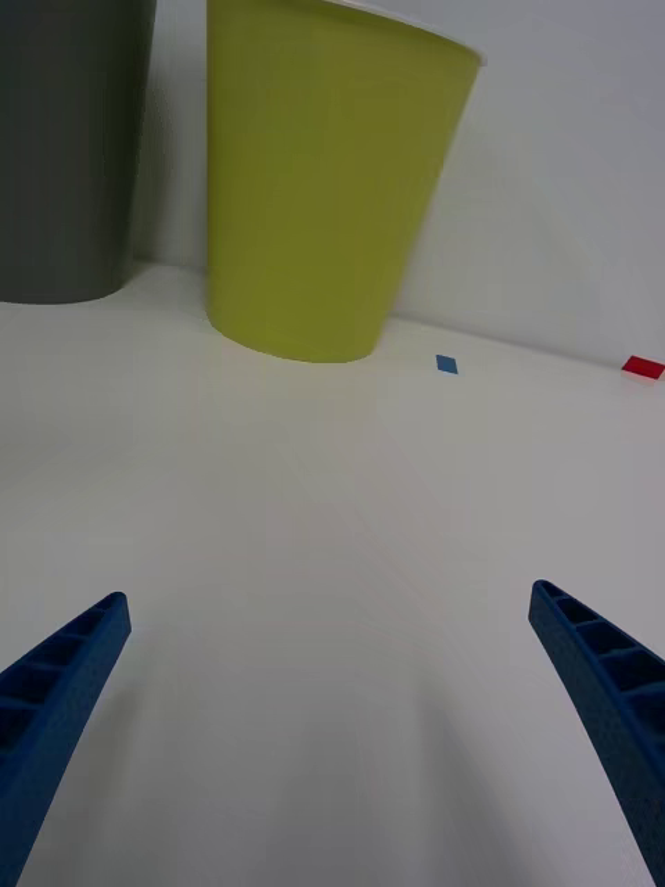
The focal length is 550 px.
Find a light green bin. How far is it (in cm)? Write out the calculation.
Position in the image: (326, 182)
Edges: (343, 7), (343, 362)
Span in pixels = 362 - 7 = 355 px
Actual span: about 23.6 cm
Distance = focal length * actual span / span in pixels = 550 * 23.6 / 355 = 36.6 cm
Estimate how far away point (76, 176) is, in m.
0.392
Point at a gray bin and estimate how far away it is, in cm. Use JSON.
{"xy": [63, 153], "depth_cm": 37.7}
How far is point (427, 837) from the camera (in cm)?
16.6
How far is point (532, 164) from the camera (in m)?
0.513
